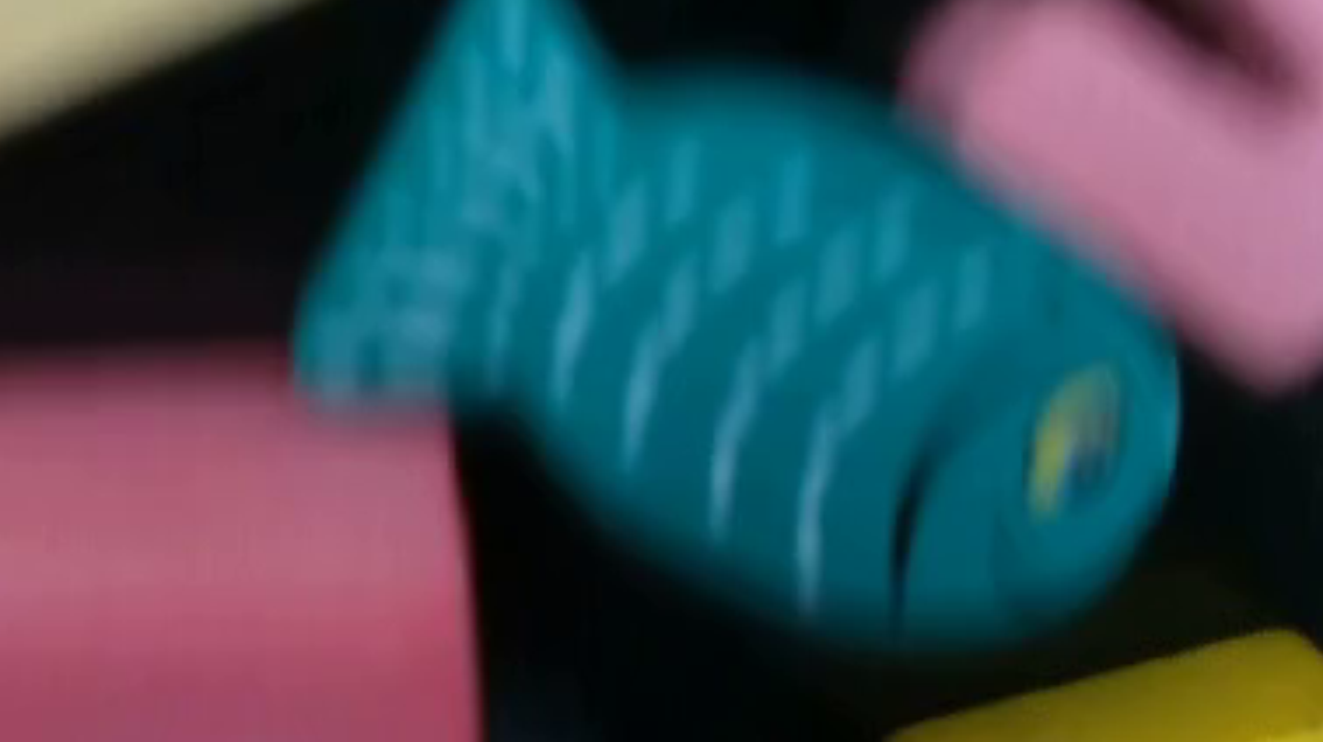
Which side edge of the image is the teal fish not nearer to than the pink numeral, right or left?

right

Sweeping a vertical line from the image's left edge toward its right, would it reach the pink numeral before the teal fish?

no

